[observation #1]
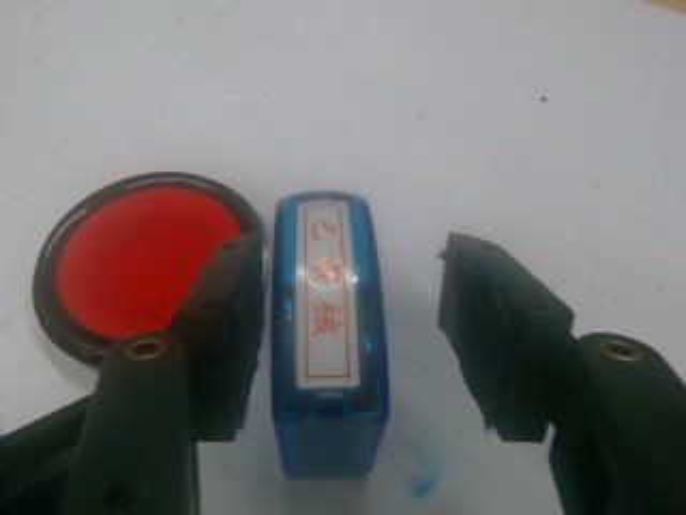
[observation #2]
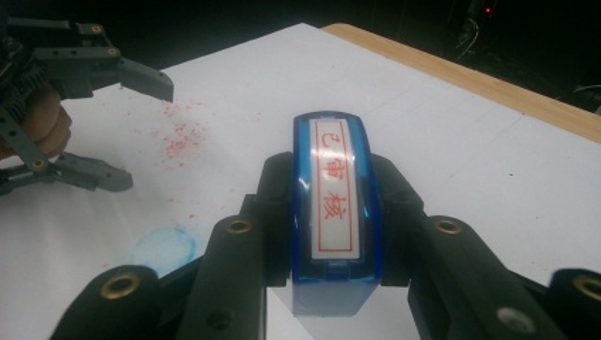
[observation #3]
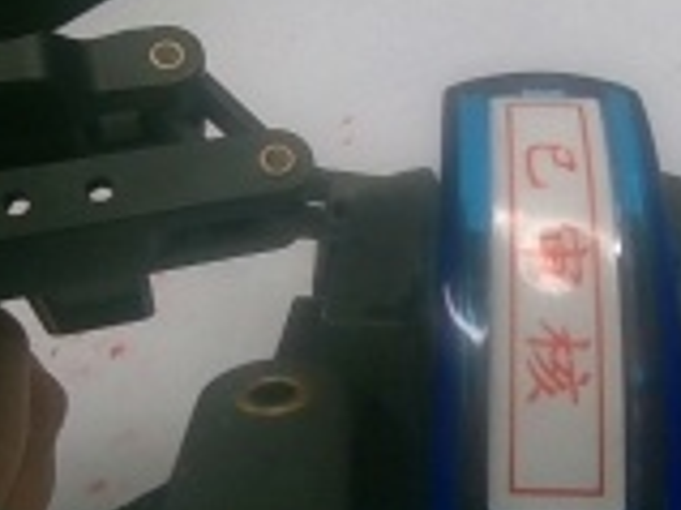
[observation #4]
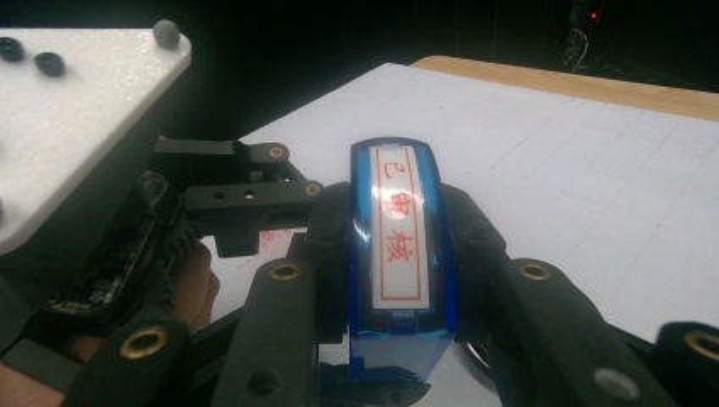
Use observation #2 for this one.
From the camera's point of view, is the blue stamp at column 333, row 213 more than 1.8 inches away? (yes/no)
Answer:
Yes.
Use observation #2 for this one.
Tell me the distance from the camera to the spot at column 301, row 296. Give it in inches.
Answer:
3.3 inches.
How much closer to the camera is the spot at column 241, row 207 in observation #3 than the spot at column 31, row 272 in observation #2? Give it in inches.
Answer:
3.8 inches.
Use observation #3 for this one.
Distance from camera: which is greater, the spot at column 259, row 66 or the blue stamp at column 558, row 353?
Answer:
The spot at column 259, row 66.
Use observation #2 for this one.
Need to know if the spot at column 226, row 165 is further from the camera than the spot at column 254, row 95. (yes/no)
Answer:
No.
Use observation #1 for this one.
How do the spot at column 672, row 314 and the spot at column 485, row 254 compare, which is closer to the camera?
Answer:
The spot at column 485, row 254.
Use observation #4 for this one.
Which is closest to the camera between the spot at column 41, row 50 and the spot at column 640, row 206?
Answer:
The spot at column 41, row 50.
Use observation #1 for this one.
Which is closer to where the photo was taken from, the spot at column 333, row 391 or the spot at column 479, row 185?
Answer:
The spot at column 333, row 391.
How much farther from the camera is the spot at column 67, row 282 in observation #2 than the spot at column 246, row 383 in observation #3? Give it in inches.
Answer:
5.6 inches.
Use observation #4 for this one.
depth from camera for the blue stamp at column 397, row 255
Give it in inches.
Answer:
3.1 inches.
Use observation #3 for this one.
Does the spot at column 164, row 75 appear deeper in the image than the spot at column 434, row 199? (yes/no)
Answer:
Yes.
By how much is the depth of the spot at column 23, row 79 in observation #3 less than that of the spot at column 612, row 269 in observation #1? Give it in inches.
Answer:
1.3 inches.
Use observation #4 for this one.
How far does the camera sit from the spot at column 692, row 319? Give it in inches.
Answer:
7.2 inches.
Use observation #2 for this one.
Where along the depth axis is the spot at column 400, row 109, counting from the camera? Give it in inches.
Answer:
14.2 inches.
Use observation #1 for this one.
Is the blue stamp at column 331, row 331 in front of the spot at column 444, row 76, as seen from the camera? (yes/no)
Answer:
Yes.
